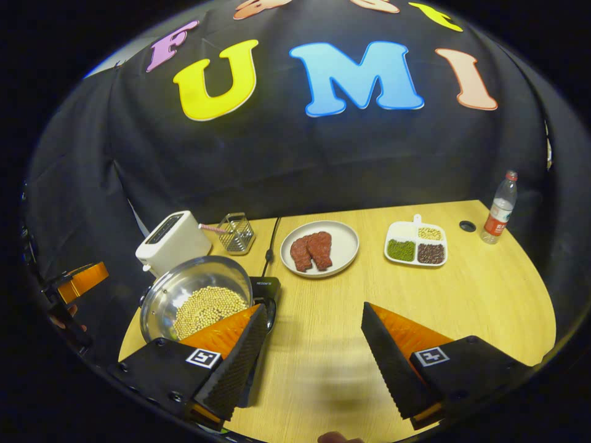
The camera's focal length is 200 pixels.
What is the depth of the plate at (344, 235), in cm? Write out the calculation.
Physical span ≈ 20.4 cm
Opposite edges: (280, 249), (357, 249)
Span in pixels = 357 - 280 = 77 px
Distance from the camera = focal length * physical span / span in pixels = 200 * 20.4 / 77 = 53.0 cm
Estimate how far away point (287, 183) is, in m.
0.628
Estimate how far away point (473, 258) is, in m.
0.374
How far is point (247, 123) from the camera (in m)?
0.502
